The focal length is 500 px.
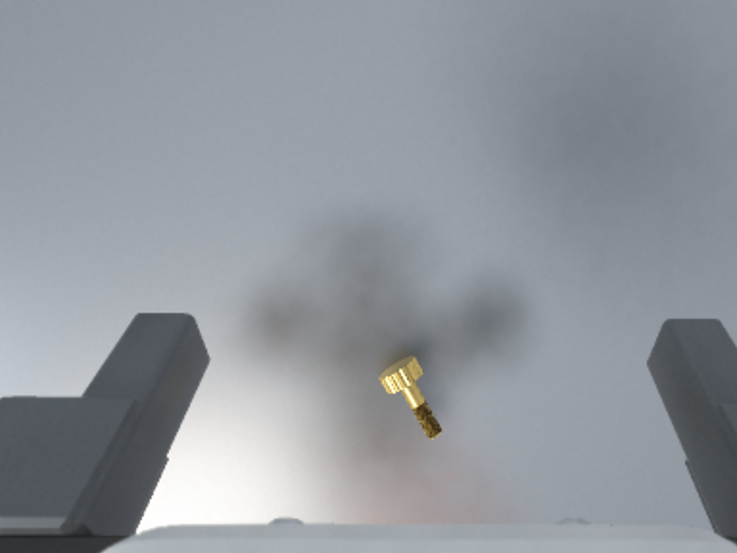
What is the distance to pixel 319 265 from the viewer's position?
183mm

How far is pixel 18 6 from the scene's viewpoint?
7.13 inches

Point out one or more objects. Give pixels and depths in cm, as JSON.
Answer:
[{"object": "bolt", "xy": [404, 381], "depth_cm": 17.0}]

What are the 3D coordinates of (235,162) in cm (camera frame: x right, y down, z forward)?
(-4.6, -4.1, 18.2)

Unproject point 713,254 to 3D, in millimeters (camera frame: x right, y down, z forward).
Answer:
(138, -9, 182)

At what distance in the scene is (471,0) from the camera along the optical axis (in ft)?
0.590

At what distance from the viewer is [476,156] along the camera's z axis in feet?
0.596

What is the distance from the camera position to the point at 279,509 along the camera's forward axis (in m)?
0.186

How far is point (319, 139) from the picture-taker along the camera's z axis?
7.16 inches

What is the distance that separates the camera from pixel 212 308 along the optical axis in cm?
18.4

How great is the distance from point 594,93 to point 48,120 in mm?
196

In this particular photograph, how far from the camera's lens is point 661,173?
18.1cm
